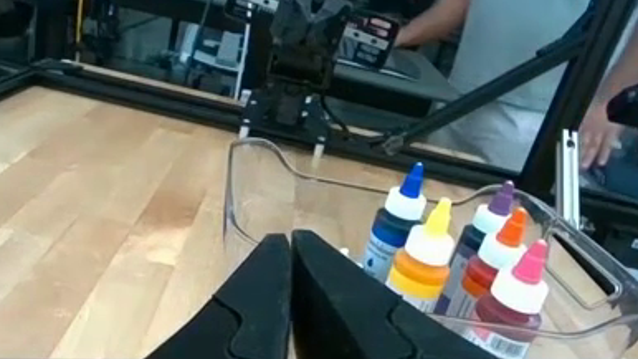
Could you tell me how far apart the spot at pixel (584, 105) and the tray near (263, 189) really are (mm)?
approximately 501 mm
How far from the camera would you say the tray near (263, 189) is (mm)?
approximately 622 mm
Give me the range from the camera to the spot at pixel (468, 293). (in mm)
approximately 391 mm
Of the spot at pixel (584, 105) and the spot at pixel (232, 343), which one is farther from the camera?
the spot at pixel (584, 105)
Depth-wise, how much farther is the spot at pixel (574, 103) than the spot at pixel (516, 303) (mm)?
approximately 489 mm
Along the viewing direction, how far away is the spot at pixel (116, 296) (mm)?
approximately 366 mm
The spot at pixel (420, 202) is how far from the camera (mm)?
approximately 414 mm
